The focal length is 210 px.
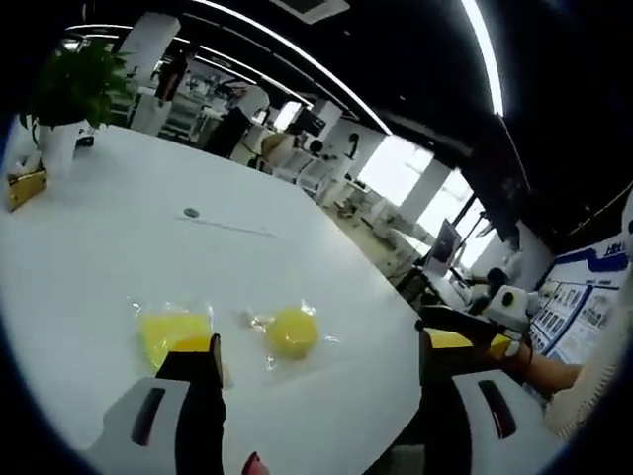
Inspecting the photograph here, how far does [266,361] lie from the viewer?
0.841ft

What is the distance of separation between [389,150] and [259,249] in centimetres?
575.7

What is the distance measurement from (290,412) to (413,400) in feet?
0.930

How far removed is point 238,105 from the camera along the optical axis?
208.0 cm

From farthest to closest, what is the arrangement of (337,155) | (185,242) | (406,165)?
1. (406,165)
2. (337,155)
3. (185,242)

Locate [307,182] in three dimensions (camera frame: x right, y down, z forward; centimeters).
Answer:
(-20.6, -83.4, 308.4)

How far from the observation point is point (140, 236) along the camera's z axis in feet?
0.909

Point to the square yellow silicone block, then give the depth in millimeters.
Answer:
[170,329], 174 millimeters

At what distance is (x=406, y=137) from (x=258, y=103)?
4.306 metres

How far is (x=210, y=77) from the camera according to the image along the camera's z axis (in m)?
3.840

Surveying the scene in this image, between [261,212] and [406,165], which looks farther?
[406,165]

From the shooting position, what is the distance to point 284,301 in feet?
1.279

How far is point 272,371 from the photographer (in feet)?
0.813

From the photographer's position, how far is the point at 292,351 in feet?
0.919

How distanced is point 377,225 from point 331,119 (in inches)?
161.98

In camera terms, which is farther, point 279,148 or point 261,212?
point 279,148

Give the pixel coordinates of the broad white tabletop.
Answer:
(119, 247)

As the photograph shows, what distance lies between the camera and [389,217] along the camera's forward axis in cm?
480.2

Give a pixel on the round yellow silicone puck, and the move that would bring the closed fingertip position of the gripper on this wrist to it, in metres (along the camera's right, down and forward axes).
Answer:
(293,331), offset (-0.039, 0.090, 0.167)

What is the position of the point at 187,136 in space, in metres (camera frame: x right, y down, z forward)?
(-1.912, -1.459, 2.295)
